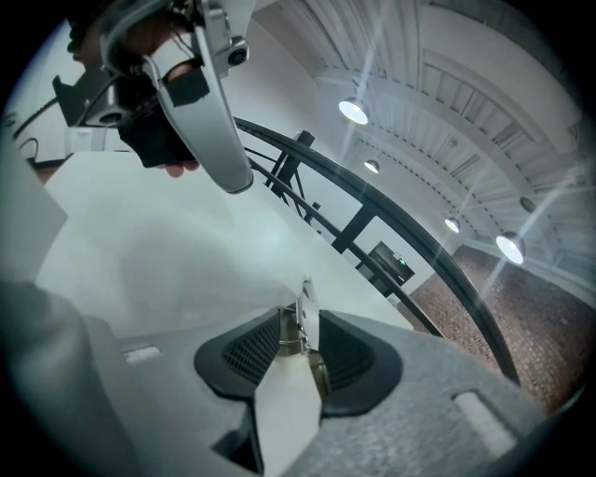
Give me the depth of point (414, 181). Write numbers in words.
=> four hundred four centimetres
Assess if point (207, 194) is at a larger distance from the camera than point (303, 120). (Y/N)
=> N
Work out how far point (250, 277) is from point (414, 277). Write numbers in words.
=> six hundred forty-seven centimetres
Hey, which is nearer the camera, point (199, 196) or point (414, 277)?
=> point (199, 196)
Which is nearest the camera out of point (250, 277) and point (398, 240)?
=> point (250, 277)
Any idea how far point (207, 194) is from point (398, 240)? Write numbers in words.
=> five hundred ninety-seven centimetres
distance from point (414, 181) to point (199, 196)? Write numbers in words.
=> six hundred twelve centimetres
